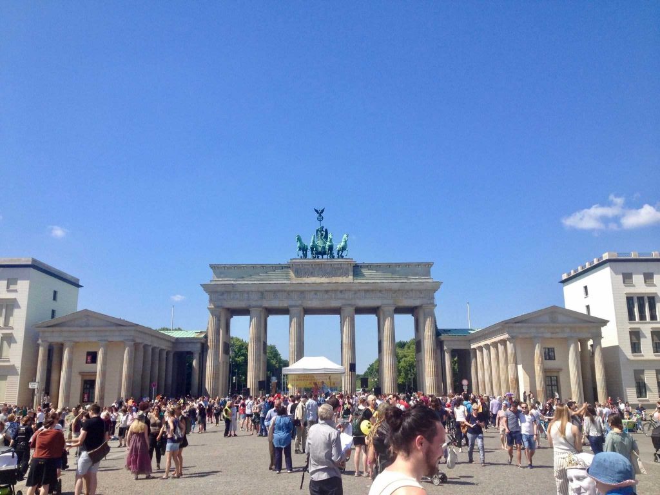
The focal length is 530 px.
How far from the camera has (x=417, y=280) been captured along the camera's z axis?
204 feet

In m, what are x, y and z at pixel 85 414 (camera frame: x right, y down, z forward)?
(-6.69, 4.58, 14.48)

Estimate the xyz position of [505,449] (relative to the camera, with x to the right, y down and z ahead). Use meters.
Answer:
(6.75, 7.76, 20.33)

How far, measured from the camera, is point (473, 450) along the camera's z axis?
19.1 m

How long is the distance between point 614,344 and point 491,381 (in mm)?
12888

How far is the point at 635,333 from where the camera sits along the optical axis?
177 feet

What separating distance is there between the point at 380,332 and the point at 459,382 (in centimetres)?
2232

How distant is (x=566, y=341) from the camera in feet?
171

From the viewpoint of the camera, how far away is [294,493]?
12.7 m

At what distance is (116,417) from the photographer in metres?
29.0

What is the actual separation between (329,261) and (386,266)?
686 cm

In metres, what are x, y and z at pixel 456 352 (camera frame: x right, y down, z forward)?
(16.55, 13.68, 69.12)

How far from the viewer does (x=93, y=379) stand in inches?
2151

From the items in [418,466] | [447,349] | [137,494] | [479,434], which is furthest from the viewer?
[447,349]

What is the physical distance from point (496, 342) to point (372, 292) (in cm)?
1511

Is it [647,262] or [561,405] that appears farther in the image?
[647,262]

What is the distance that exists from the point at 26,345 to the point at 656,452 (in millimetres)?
55982

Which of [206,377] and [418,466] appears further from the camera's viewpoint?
[206,377]

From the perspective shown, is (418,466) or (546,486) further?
(546,486)

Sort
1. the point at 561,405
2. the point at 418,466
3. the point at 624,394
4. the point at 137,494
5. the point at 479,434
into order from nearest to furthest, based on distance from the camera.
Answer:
the point at 418,466 < the point at 561,405 < the point at 137,494 < the point at 479,434 < the point at 624,394

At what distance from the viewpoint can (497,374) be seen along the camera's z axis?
2126 inches

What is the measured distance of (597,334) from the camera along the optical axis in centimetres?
5131

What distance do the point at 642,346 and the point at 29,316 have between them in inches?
2489
